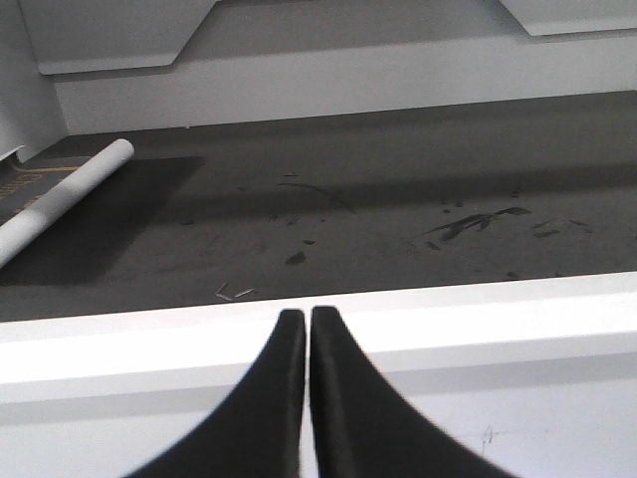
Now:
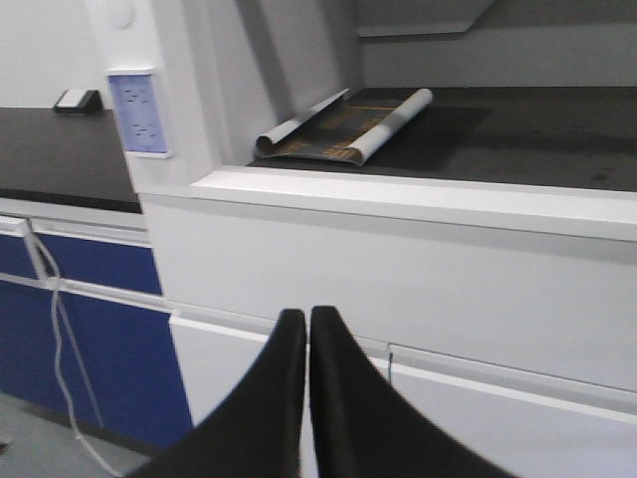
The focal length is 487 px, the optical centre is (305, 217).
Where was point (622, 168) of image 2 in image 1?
[324, 238]
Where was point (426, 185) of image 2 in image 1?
[38, 336]
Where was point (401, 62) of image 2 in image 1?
[107, 101]
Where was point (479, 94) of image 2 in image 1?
[197, 136]
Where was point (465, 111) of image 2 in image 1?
[172, 163]
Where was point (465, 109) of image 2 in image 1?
[174, 160]
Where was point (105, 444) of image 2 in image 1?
out of view
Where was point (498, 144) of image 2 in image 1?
[192, 217]
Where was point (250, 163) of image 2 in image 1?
out of view
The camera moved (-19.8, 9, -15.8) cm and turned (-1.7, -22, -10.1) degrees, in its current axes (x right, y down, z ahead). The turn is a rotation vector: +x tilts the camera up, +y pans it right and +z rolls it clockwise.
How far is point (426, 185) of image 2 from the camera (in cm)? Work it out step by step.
Same point in image 1: (38, 336)
Lens distortion: small
Without the rotation = (38, 336) rotated by (1.7, 22, 10.1) degrees = (235, 280)
Disparity in x = 235 − 426 = -191 px
Pixels from centre = 235 − 305 = -70 px
Depth = (focal length × move right − pixels from centre × move ahead) ÷ disparity = (487 × (-19.8) − (-70) × (-15.8)) ÷ (-191) = (-9642.6 − 1106) ÷ (-191) = -10748.6 ÷ (-191) = 56.3 cm
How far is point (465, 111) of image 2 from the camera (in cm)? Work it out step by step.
Same point in image 1: (172, 163)
Lens distortion: small
Without the rotation = (172, 163) rotated by (1.7, 22, 10.1) degrees = (374, 144)
Disparity in x = 374 − 465 = -91 px
Pixels from centre = 374 − 305 = 69 px
Depth = (focal length × move right − pixels from centre × move ahead) ÷ disparity = (487 × (-19.8) − 69 × (-15.8)) ÷ (-91) = (-9642.6 − (-1090.2)) ÷ (-91) = -8552.4 ÷ (-91) = 94.0 cm
